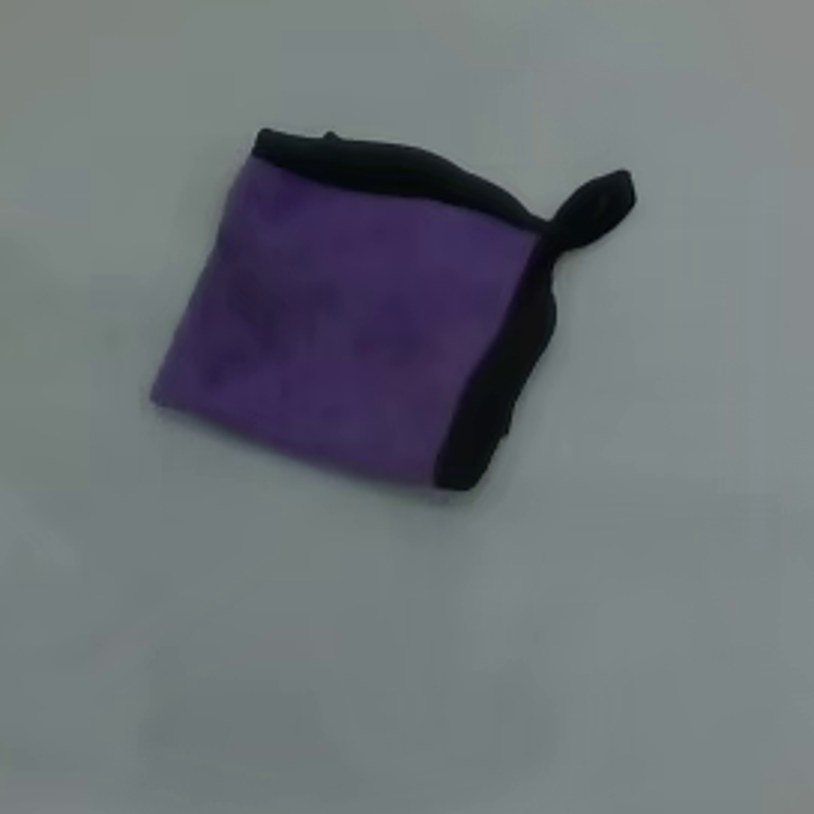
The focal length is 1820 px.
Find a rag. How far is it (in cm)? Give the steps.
Pixel: (357, 336)
Endpoints: (222, 220), (544, 350)
Size in pixels = sqrt((544 - 222)^2 + (350 - 220)^2) = 347 px
Physical size ≈ 12.0 cm
Depth = focal length * physical size / size in pixels = 1820 * 12.0 / 347 = 62.9 cm
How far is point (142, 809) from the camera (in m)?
0.513
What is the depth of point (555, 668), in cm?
52.9
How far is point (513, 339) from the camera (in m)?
0.584
